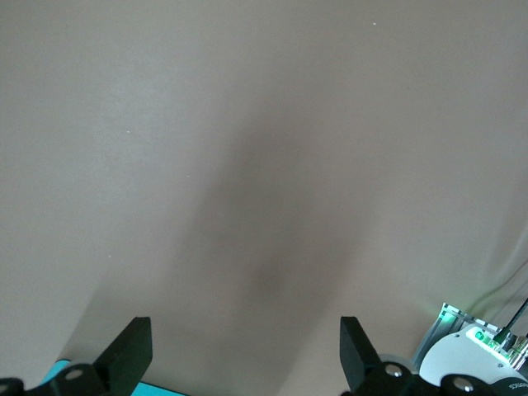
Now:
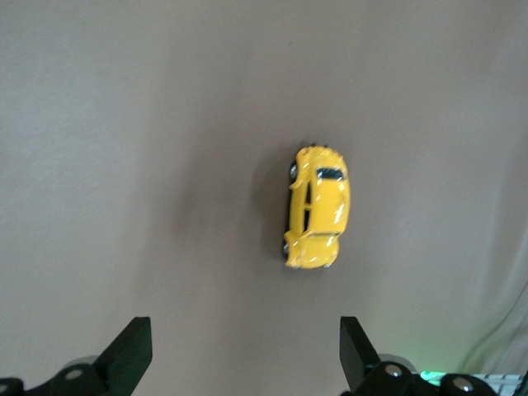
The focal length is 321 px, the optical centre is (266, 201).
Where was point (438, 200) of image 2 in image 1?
[471, 190]
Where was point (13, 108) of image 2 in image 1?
[286, 97]
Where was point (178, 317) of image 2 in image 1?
[323, 218]
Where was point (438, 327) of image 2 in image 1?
[459, 274]
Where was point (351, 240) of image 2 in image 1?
[417, 201]
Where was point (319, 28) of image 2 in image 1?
[423, 82]
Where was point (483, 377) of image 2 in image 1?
[484, 325]
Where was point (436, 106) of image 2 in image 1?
[479, 134]
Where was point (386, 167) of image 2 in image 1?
[444, 163]
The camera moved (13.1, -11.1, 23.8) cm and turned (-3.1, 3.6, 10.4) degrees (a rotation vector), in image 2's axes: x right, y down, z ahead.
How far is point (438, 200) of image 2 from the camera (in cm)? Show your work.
Same point in image 1: (471, 190)
Lens distortion: small
Corrected for the turn = (471, 190) rotated by (3.1, -3.6, -10.4) degrees = (438, 139)
Parallax in y = 139 - 200 = -61 px
Pixels from centre = 139 - 201 = -62 px
Depth = (focal length · move down - pixels from centre · move ahead) / parallax = (321 · (-11.1) - (-62) · 23.8) / (-61) = (-3563.1 - (-1475.6)) / (-61) = -2087.5 / (-61) = 34.2 cm
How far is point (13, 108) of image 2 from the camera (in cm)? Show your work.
Same point in image 1: (286, 97)
Lens distortion: small
Corrected for the turn = (286, 97) rotated by (3.1, -3.6, -10.4) degrees = (245, 77)
Parallax in x = 245 - 13 = 232 px
Pixels from centre = 245 - 266 = -21 px
Depth = (focal length · move right - pixels from centre · move ahead) / parallax = (321 · 13.1 - (-21) · 23.8) / 232 = (4205.1 - (-499.8)) / 232 = 4704.9 / 232 = 20.3 cm
